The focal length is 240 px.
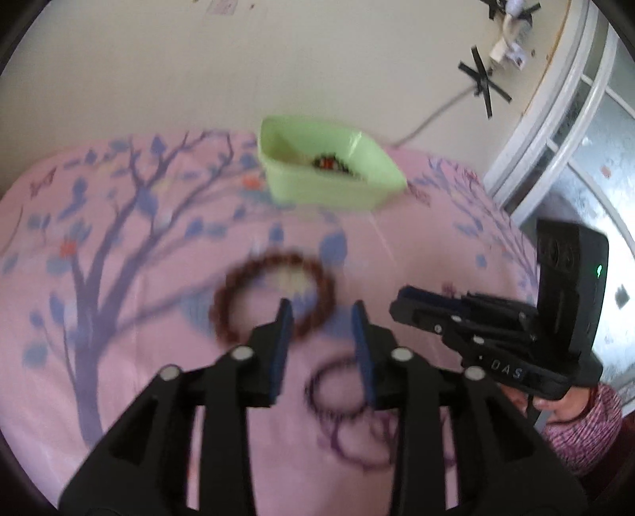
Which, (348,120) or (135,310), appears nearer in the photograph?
(135,310)

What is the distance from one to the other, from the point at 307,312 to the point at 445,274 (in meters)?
0.178

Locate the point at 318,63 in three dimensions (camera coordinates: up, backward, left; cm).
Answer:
(27.7, -28.2, 0.2)

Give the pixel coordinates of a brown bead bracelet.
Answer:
(274, 296)

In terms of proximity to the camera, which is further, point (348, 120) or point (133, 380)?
point (348, 120)

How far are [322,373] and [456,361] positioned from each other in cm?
13.2

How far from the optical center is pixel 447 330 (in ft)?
0.446

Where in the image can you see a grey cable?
(433, 116)

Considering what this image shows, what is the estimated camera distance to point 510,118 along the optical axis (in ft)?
1.436

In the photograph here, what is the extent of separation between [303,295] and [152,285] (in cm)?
12.3

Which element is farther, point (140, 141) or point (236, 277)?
point (140, 141)

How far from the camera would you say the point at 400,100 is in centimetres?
36.3

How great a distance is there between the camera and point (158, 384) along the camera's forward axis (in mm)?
57

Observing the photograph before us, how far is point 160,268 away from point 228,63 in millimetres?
281

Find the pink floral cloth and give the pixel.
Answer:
(120, 357)

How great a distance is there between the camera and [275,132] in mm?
322

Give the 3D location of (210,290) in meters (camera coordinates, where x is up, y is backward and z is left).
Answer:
(-0.030, -0.173, 0.084)

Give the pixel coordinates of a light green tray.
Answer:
(330, 174)

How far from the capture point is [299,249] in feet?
0.736

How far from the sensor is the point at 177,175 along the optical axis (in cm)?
25.0

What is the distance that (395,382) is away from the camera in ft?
0.225
